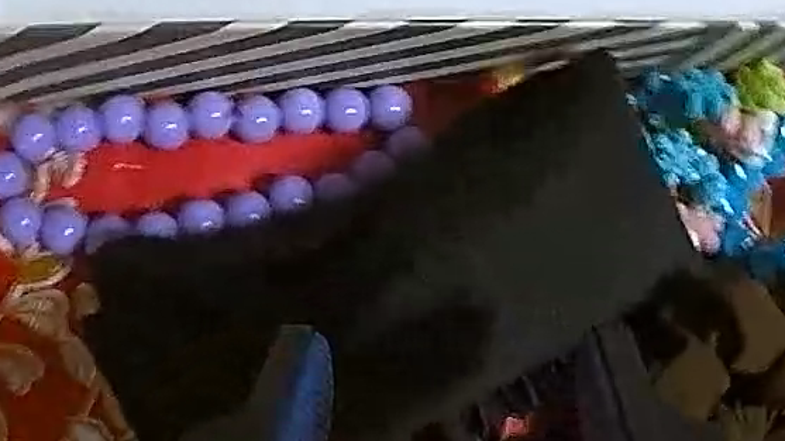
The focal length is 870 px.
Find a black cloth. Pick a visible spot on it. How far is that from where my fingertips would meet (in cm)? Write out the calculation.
Where the fingertips would meet: pixel (457, 353), depth ≈ 13.1 cm
Black cloth: pixel (475, 265), depth ≈ 14.5 cm
Ahead = object depth − fingertip depth = 14.5 − 13.1 = 1.4 cm
Right of the fingertips ≈ 0.3 cm
Down from the fingertips ≈ -1.2 cm
Total distance = √(ahead² + right² + down²) = √(1.4² + 0.3² + (-1.2)²) = 1.9 cm
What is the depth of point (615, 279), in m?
0.156
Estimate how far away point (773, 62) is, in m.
0.199
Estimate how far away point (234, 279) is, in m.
0.141
